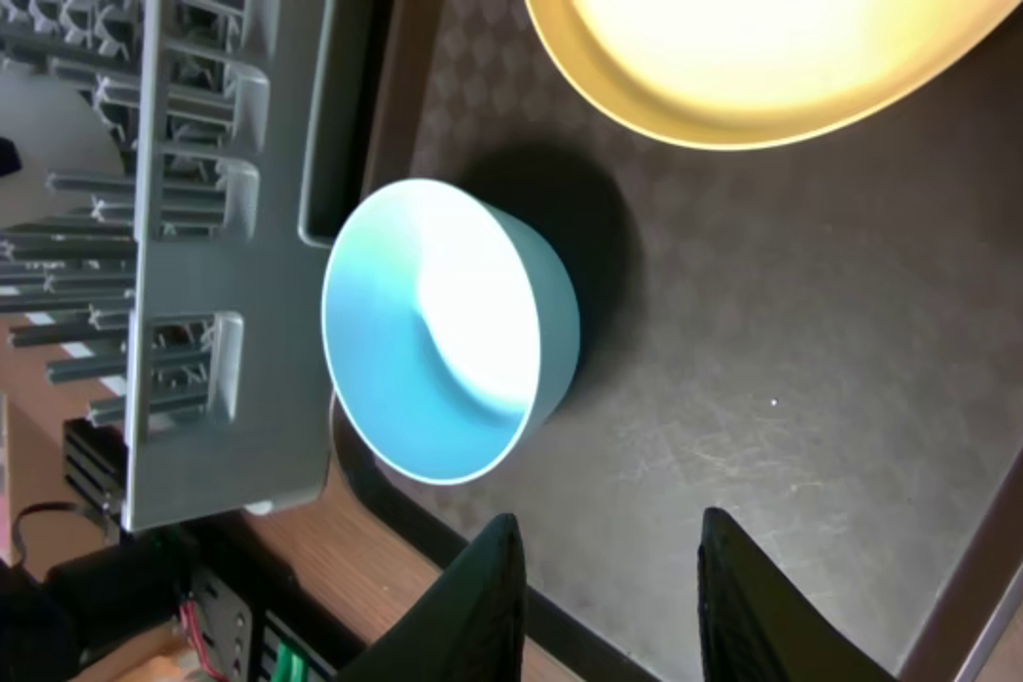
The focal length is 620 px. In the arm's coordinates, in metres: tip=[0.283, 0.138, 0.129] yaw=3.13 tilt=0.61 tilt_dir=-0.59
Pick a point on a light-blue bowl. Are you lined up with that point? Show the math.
Light-blue bowl: at (449, 309)
Where the gripper would land, going straight down: (802, 403)
Error right in the image ~ -0.162 m
Error up in the image ~ 0.027 m
Image right, in the arm's axes = (cos(yaw), sin(yaw)) = (cos(3.13), sin(3.13)) = (-1.000, 0.012)
Image up, in the arm's axes = (-sin(yaw), cos(yaw)) = (-0.012, -1.000)
Move = error right * image right + error up * image up = -0.162 * (-1.000, 0.012) + 0.027 * (-0.012, -1.000) = (0.162, -0.029) m
Goal = tip + move = (0.283, 0.138) + (0.162, -0.029) = (0.445, 0.109) m
Distance to move = sqrt(0.162**2 + (-0.029)**2) = 0.165 m
Lined up (within 0.02 m)? 0.165 >= 0.02, so no
